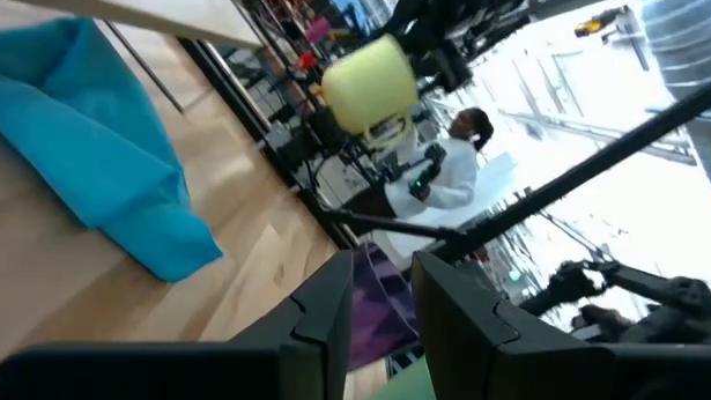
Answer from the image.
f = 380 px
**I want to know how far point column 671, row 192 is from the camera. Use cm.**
321.1 centimeters

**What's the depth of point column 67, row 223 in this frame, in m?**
0.262 meters

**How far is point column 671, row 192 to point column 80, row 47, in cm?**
414.4 centimeters

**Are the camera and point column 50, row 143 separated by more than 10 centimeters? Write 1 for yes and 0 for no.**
1

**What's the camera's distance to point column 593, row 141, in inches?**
149.7 inches

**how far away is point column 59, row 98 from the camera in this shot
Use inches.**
11.3 inches

